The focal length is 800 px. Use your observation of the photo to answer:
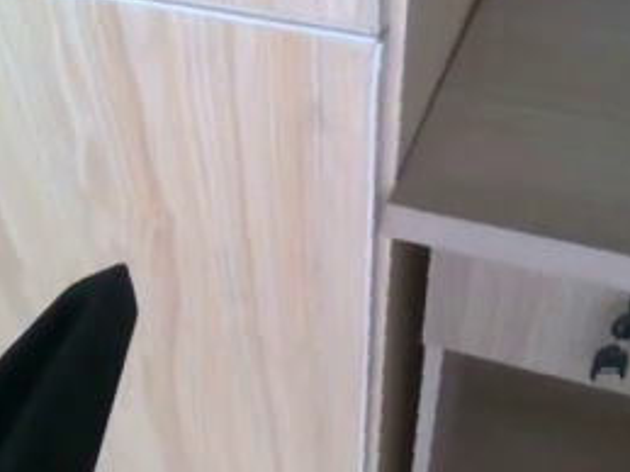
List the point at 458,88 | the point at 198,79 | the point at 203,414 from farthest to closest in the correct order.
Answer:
1. the point at 203,414
2. the point at 458,88
3. the point at 198,79

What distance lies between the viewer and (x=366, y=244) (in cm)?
54.8

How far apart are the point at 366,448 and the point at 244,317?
182 mm

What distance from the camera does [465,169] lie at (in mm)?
538

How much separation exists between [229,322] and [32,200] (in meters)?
0.180

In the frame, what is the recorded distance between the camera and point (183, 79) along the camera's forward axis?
1.677ft

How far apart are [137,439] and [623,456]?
0.615 m

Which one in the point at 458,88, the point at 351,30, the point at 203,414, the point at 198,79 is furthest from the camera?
the point at 203,414

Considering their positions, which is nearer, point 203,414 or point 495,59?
point 495,59

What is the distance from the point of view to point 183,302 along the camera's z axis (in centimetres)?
66.5

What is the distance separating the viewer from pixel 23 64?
0.554m

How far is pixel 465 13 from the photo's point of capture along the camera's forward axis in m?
0.648

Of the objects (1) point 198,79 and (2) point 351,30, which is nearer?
(2) point 351,30

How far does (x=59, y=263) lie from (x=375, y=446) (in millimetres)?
321

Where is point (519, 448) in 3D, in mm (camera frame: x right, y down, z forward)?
(266, 281, 1016)

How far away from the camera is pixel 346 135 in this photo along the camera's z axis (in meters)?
0.495

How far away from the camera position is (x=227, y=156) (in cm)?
54.2

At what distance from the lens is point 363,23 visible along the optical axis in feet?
1.455

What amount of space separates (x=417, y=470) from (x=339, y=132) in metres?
0.405

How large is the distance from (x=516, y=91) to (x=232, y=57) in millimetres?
226

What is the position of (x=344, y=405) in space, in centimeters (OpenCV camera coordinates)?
(2.5, 14.8, 68.2)

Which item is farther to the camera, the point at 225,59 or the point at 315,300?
the point at 315,300

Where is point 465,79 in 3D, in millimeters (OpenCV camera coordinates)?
(113, -115, 612)
